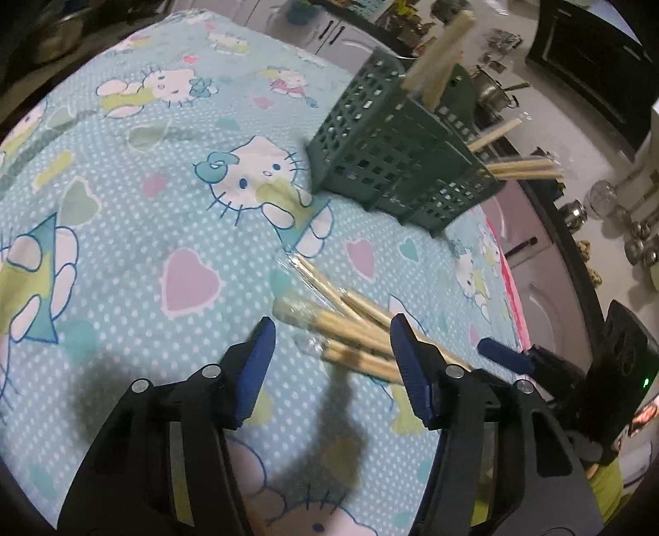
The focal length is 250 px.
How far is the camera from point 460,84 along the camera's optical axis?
0.182 m

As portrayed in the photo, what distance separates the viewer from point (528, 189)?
500 millimetres

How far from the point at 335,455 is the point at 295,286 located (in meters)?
0.101

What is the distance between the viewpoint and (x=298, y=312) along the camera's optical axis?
140mm

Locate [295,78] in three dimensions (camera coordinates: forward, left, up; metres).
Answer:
(0.313, 0.051, 0.283)

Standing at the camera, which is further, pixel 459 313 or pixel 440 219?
pixel 440 219

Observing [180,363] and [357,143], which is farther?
[357,143]

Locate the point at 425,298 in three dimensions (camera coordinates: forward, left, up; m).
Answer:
(0.215, -0.087, -0.033)

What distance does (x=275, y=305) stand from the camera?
135 millimetres

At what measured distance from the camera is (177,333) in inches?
3.90

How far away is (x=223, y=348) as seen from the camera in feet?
0.357

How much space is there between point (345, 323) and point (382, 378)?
1.90 inches

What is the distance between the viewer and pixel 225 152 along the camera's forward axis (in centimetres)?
16.7

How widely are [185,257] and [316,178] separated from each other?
0.125 meters

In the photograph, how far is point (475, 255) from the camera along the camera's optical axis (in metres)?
0.343

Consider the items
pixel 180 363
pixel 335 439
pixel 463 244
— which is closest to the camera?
pixel 180 363

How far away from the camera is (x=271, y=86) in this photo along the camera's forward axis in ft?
0.851

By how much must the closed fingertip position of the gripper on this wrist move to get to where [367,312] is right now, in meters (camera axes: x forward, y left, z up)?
(0.033, -0.025, 0.002)

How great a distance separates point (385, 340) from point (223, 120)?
218mm

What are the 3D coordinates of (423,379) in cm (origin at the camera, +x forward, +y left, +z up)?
(7.5, -3.2, -4.0)

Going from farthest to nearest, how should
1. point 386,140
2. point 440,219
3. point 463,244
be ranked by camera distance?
point 463,244
point 440,219
point 386,140

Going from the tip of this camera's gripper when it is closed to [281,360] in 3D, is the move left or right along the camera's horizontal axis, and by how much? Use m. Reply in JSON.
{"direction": "left", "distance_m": 0.024}

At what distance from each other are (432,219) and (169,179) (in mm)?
258

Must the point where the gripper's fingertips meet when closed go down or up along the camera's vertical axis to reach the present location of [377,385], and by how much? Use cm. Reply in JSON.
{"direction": "down", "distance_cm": 4.3}

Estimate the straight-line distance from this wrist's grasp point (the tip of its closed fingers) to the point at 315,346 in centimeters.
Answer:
1.6

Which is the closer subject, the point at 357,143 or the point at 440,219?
the point at 357,143

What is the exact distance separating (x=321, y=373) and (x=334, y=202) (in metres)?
0.135
